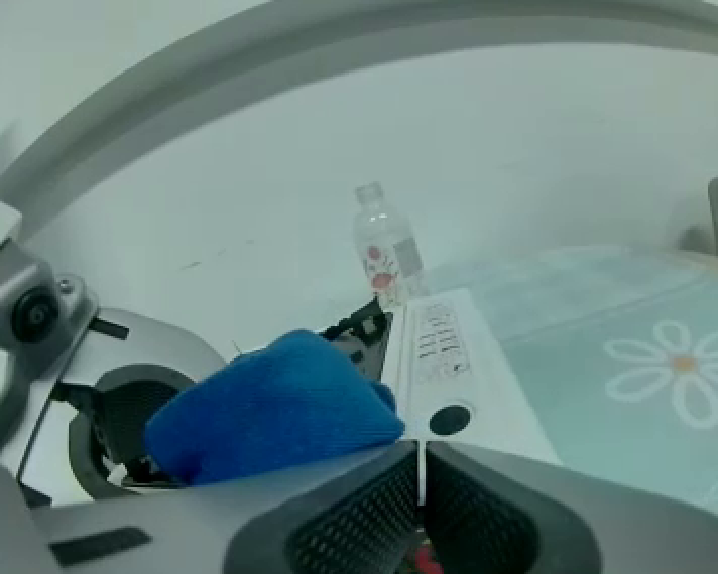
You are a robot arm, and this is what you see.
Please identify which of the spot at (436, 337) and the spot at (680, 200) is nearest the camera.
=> The spot at (436, 337).
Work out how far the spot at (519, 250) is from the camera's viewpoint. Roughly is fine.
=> 80 cm.
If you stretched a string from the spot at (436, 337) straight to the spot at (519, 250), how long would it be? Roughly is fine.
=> 71 cm.
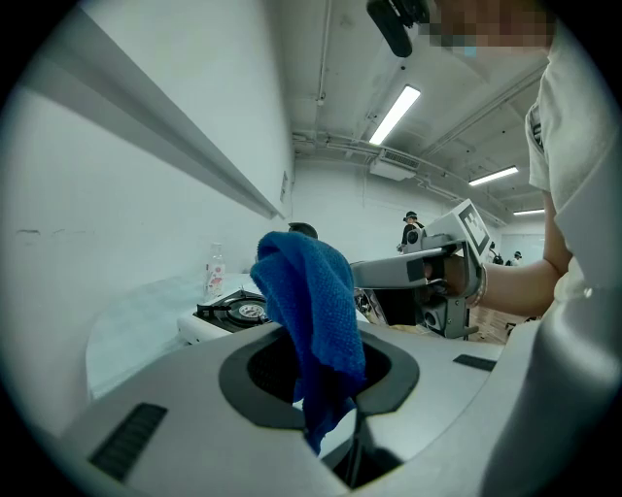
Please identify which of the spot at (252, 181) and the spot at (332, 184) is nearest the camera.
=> The spot at (252, 181).
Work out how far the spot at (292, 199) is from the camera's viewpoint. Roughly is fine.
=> 328 cm.
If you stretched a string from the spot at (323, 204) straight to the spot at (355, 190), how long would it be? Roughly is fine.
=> 85 cm.
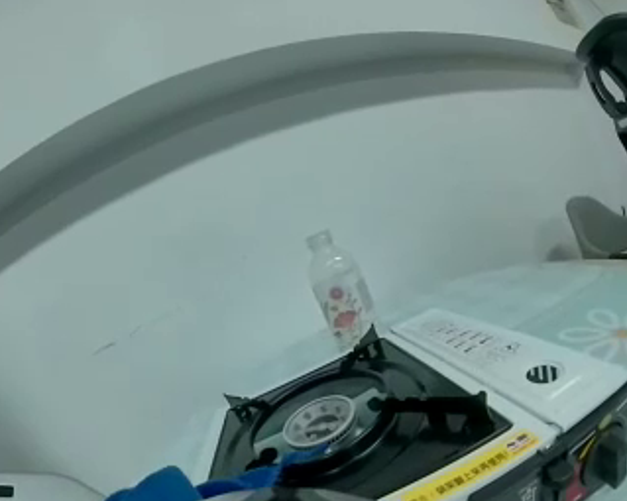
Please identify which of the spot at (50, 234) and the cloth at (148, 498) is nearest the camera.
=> The cloth at (148, 498).
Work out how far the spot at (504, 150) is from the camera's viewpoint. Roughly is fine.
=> 114 cm.
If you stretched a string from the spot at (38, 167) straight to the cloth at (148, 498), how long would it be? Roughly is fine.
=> 86 cm.
